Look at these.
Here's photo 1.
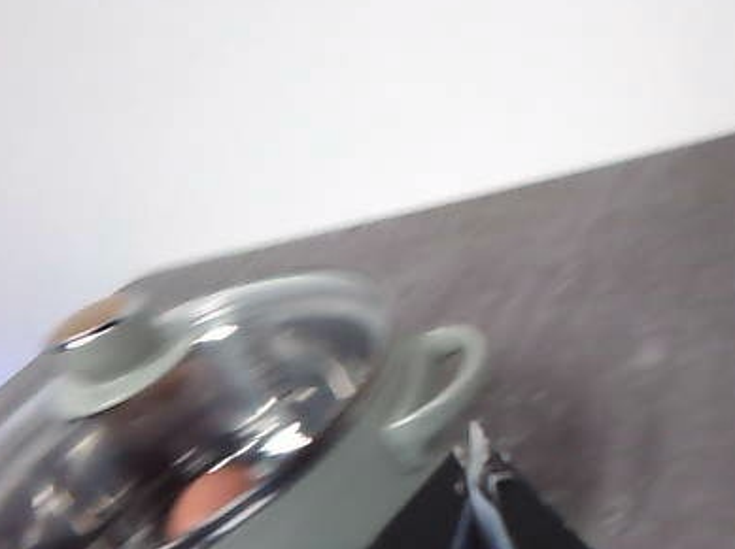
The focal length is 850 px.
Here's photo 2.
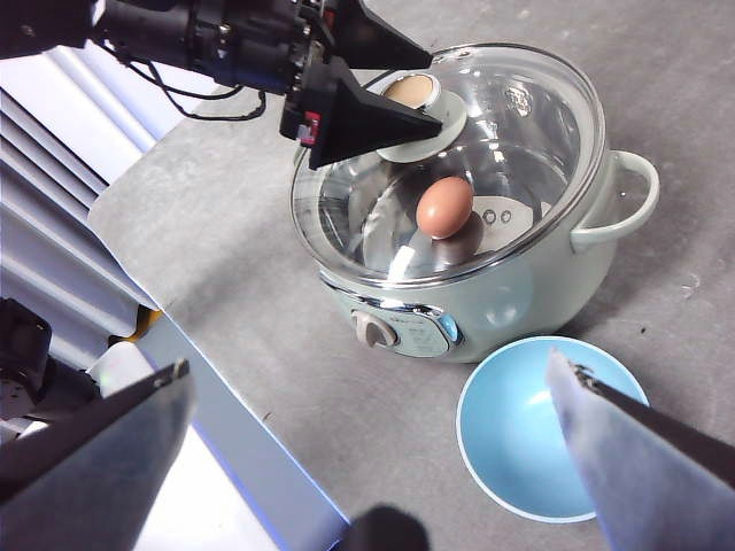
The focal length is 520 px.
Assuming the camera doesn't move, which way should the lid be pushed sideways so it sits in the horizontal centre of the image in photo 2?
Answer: left
